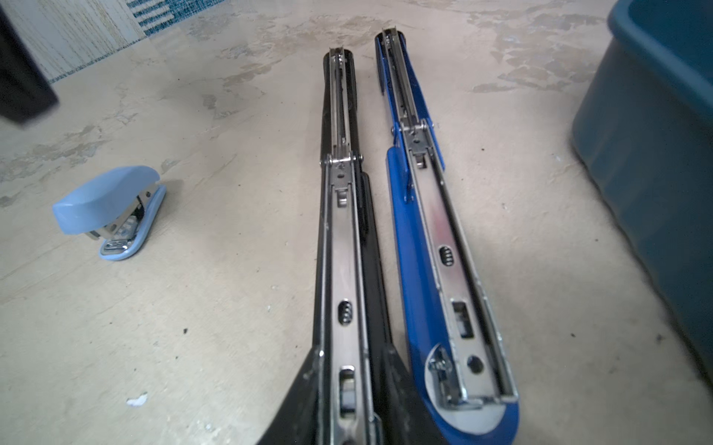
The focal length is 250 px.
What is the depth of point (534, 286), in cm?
11.8
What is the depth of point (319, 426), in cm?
7.5
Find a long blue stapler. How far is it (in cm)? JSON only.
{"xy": [110, 209], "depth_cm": 14.9}
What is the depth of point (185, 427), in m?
0.106
